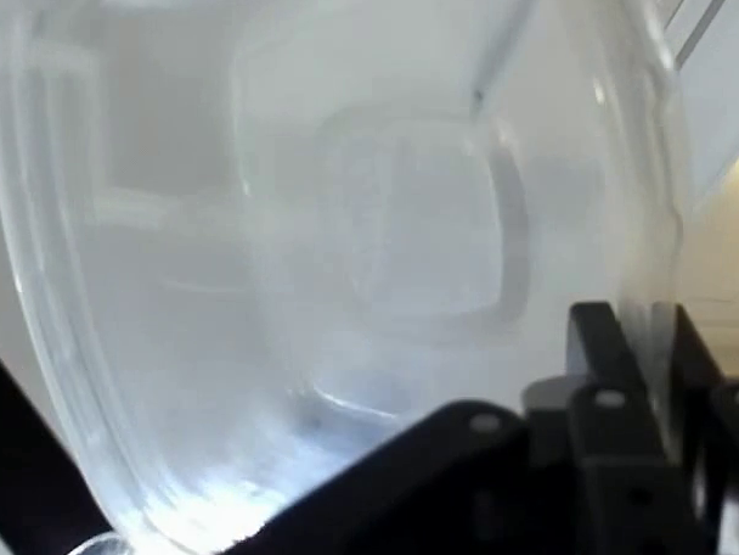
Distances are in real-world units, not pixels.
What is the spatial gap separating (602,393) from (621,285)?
2.30 inches

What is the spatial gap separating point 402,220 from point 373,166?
0.053 feet

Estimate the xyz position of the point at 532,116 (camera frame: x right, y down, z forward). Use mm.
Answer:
(39, -38, 207)

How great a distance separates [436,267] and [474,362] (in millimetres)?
27

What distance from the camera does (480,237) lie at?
22.5cm

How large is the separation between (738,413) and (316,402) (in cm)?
14.3

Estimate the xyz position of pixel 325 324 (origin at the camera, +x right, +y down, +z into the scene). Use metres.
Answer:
(-0.012, 0.013, 0.245)

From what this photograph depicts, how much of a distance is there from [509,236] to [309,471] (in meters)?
0.082

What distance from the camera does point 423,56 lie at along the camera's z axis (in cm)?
22.0

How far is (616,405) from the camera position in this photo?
123mm

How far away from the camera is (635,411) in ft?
0.397

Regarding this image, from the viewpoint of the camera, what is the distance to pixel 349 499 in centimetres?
10.5

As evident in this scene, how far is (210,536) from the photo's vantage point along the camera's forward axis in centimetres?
23.3

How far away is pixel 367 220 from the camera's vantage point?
0.239 metres

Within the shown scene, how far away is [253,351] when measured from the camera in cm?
24.8

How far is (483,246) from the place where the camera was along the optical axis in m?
0.225

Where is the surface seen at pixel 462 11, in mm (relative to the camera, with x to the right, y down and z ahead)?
(22, -63, 210)
